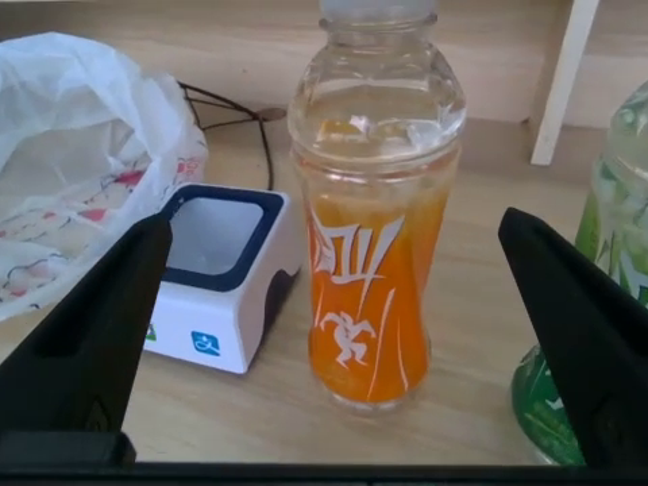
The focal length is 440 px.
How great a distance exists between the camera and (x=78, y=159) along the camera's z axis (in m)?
0.522

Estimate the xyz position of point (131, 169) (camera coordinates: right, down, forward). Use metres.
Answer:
(-0.226, -0.087, 0.514)

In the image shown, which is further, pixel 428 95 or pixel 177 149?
pixel 177 149

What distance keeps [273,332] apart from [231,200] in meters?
0.100

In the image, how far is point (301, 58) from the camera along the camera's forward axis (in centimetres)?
57.1

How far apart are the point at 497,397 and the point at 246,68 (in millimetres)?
516

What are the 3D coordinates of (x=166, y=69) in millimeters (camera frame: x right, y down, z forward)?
(-229, -252, 637)

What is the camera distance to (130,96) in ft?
1.457

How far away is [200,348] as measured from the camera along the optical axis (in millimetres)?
269

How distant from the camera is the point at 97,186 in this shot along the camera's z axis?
1.598ft

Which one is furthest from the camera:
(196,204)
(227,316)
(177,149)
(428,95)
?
(177,149)

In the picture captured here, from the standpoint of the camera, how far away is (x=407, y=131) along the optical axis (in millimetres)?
151

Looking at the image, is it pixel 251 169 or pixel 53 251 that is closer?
pixel 53 251

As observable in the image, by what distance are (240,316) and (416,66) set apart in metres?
0.165

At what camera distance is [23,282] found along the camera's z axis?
35.0cm

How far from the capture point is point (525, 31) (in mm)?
471

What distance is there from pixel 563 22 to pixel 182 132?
1.203 feet

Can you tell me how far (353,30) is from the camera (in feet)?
0.469

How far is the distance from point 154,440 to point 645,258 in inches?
9.76

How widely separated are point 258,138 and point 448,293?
36.1 cm

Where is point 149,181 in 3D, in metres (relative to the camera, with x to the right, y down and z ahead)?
(-0.157, -0.055, 0.393)

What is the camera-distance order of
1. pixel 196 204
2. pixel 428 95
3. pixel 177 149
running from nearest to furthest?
1. pixel 428 95
2. pixel 196 204
3. pixel 177 149
